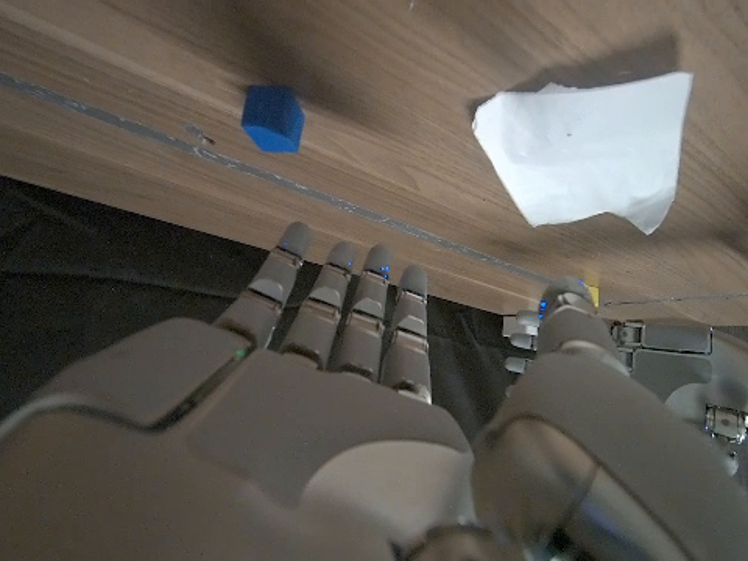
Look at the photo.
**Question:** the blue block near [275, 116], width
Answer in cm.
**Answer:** 3.6cm

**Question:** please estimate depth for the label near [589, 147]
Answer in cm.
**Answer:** 20.4cm

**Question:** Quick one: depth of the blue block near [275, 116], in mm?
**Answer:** 198mm

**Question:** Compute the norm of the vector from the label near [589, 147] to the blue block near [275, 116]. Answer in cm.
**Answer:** 18.4cm

